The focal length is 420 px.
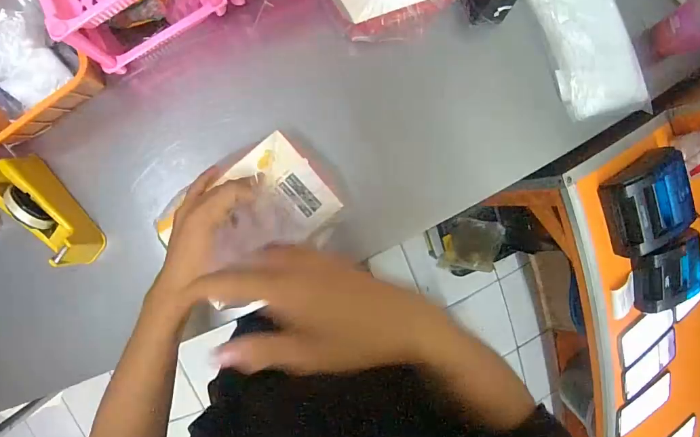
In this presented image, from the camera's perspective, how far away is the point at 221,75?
0.589 m

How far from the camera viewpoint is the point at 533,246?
1.051 meters

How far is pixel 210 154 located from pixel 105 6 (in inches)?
11.16

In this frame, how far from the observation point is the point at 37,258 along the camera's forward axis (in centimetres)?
56.1

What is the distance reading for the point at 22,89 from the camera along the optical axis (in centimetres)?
45.6

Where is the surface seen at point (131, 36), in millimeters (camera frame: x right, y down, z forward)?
(-309, -284, 523)

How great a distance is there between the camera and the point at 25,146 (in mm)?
519

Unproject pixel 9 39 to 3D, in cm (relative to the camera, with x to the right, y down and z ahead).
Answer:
(-46.0, -27.6, 41.0)

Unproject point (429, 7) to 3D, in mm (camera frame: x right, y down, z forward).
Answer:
(126, -287, 523)

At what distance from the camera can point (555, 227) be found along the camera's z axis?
700 millimetres

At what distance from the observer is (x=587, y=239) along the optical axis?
0.619m

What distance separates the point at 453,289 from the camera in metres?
1.461

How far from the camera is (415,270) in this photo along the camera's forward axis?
141.3cm

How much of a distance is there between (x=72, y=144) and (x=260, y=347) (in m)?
0.514
